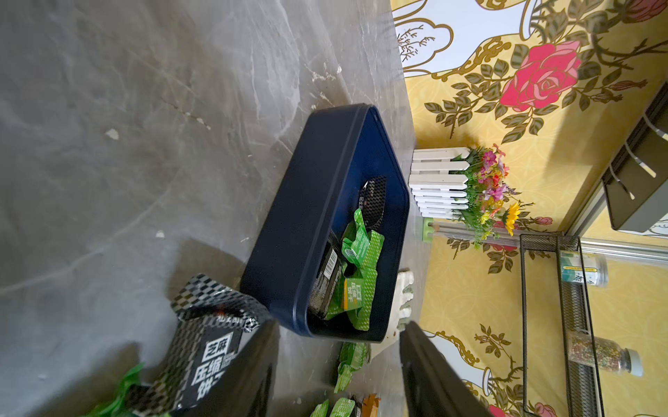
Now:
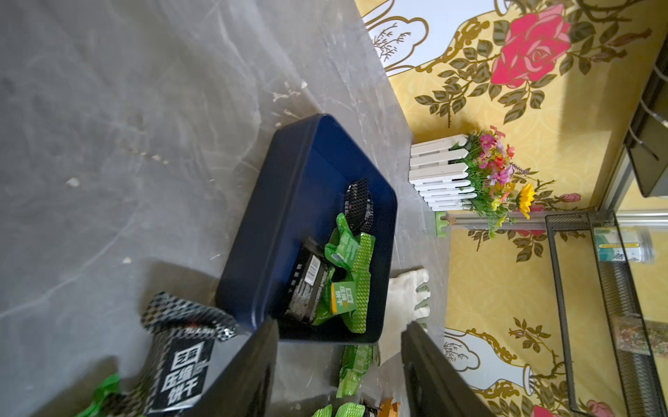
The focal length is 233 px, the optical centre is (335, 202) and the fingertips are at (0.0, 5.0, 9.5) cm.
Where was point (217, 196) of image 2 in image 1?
[253, 174]
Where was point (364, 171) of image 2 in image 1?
[382, 169]
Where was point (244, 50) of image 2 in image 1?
[292, 19]
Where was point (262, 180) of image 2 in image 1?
[295, 164]
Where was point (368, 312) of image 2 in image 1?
[372, 311]
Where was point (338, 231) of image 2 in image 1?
[354, 226]
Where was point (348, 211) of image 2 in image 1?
[362, 208]
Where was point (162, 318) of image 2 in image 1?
[197, 303]
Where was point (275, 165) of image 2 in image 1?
[313, 150]
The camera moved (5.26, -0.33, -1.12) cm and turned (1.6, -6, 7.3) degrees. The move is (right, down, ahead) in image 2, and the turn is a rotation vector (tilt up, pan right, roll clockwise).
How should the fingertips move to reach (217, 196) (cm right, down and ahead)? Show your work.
Match in image 1: (253, 174)
Lens distortion: small
Without the rotation = (253, 174) rotated by (-1.6, 6, -7.3) degrees = (277, 190)
Parallax in x = 277 − 217 = 60 px
Pixels from centre = 277 − 335 = -58 px
Depth = (focal length × move right − pixels from centre × move ahead) ÷ parallax = (233 × 5.26 − (-58) × (-1.12)) ÷ 60 = (1225.58 − 64.96) ÷ 60 = 1160.62 ÷ 60 = 19.3 cm
Right of the camera = (x − centre x) × depth ÷ focal length = (217 − 335) × 19.3 ÷ 233 = -9.8 cm
Down from the camera = (y − centre y) × depth ÷ focal length = (196 − 202) × 19.3 ÷ 233 = -0.5 cm
From the fingertips = (right, down, depth) − fingertips = (-9.8, -0.5, 19.3) − (0.0, 5.0, 9.5) = (-9.8, -5.5, 9.8) cm
Is that point where the fingertips would close? no
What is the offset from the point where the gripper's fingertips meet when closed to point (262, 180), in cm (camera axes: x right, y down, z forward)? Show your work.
Match in image 1: (295, 164)
Lens distortion: small
Without the rotation = (295, 164) rotated by (-1.6, 6, -7.3) degrees = (316, 175)
Parallax in x = 316 − 262 = 54 px
Pixels from centre = 316 − 335 = -19 px
Depth = (focal length × move right − pixels from centre × move ahead) ÷ parallax = (233 × 5.26 − (-19) × (-1.12)) ÷ 54 = (1225.58 − 21.28) ÷ 54 = 1204.3 ÷ 54 = 22.3 cm
Right of the camera ≈ -7.1 cm
Down from the camera ≈ -1.9 cm
From the fingertips = (right, down, depth) − fingertips = (-7.1, -1.9, 22.3) − (0.0, 5.0, 9.5) = (-7.1, -6.9, 12.8) cm
Is that point where the fingertips would close? no
